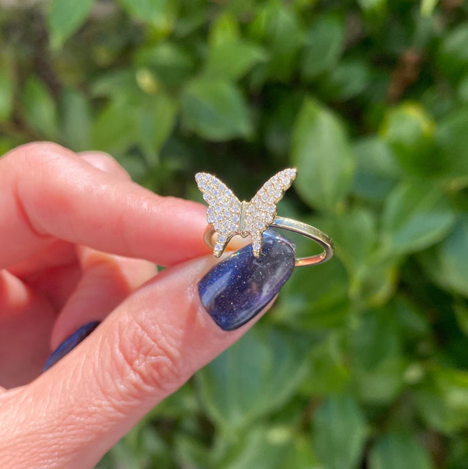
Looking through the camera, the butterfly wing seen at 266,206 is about 9.4 cm away.
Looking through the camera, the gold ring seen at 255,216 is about 9.4 cm away.
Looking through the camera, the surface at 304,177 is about 13.6 cm away.
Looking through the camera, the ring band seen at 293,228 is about 9.5 cm away.
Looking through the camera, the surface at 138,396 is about 10.1 cm away.
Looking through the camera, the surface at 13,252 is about 12.4 cm away.
